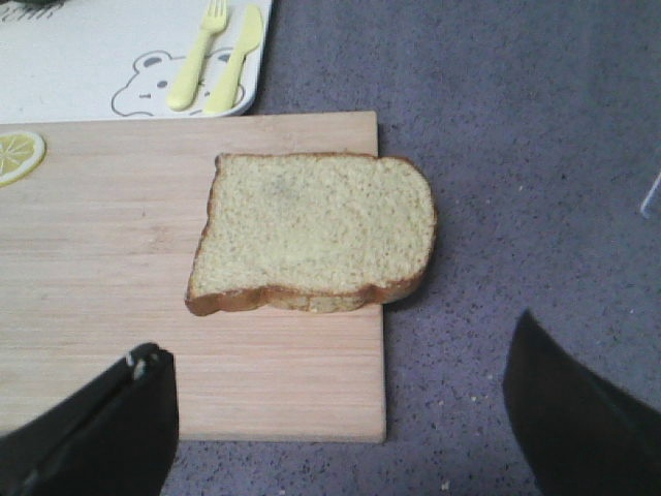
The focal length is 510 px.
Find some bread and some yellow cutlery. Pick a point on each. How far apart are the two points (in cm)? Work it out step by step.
Bread: at (308, 231), depth ≈ 30.4 cm
Yellow cutlery: at (221, 98), depth ≈ 42.3 cm
Offset across the image ≈ 13.5 cm
Depth offset = 42.3 - 30.4 = 11.9 cm
Total distance = sqrt(offset across the image^2 + depth offset^2) = sqrt(13.5^2 + 11.9^2) = 18.0 cm
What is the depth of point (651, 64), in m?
0.414
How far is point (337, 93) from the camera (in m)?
0.428
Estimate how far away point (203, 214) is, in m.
0.344
